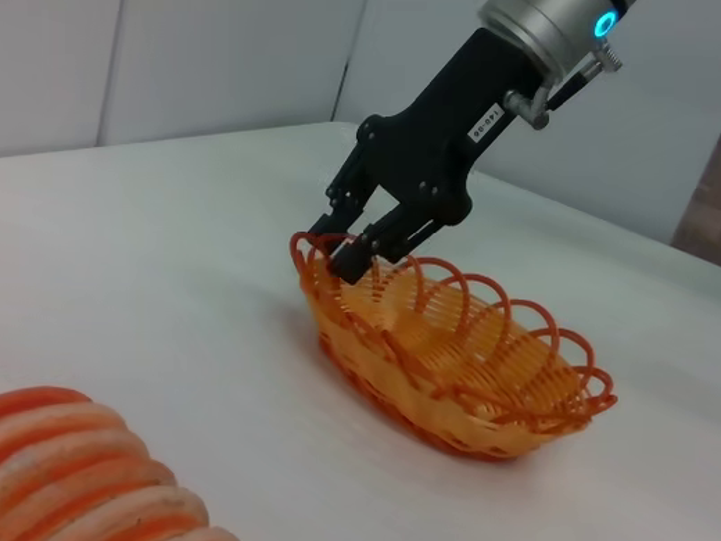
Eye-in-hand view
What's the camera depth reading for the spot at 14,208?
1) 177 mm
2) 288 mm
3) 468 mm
3)
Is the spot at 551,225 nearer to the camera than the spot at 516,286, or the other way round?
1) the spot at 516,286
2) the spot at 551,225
1)
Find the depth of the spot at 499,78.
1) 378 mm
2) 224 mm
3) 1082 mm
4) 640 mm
1)
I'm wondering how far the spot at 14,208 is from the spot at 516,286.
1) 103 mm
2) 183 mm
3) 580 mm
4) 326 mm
4)
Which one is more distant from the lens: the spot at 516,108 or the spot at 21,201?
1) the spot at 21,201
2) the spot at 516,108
1)
